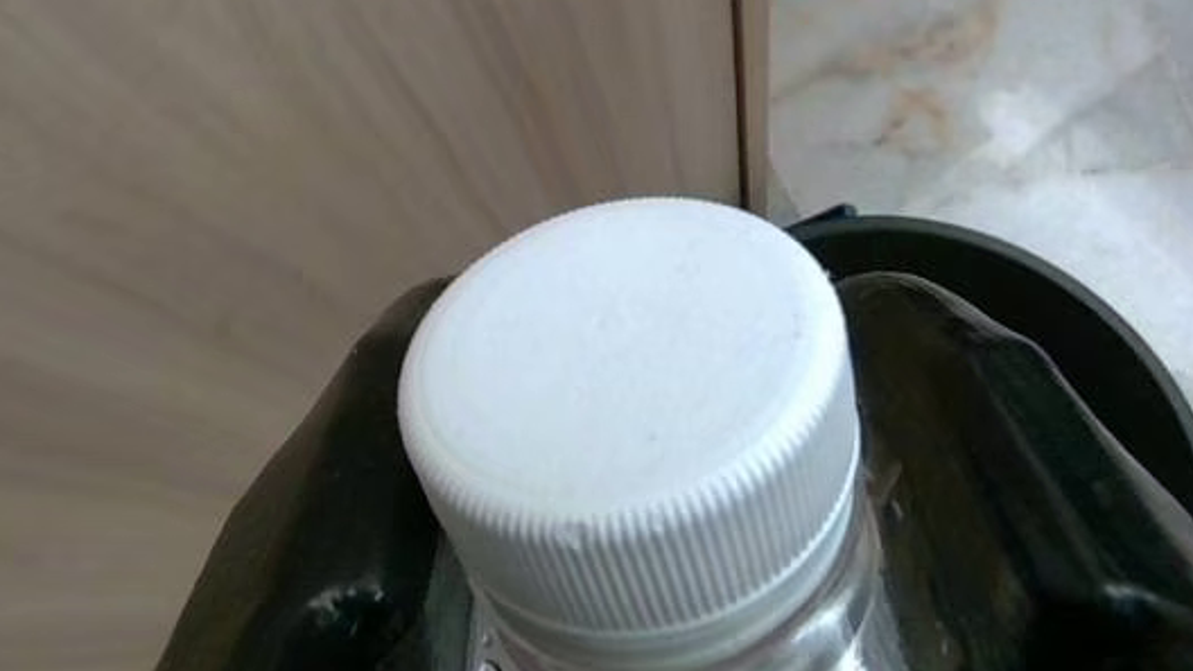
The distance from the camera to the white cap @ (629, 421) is 6.0 cm.
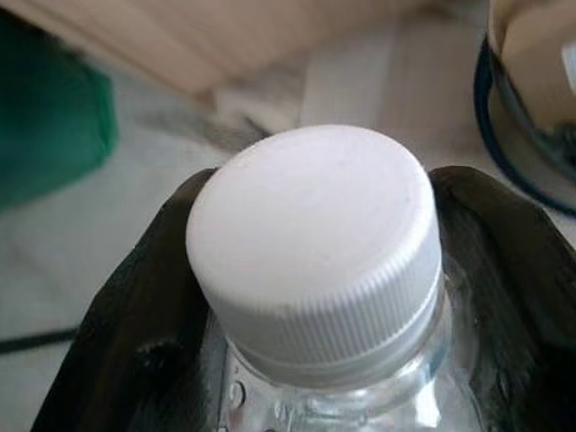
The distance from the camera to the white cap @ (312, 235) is 6.3 cm.
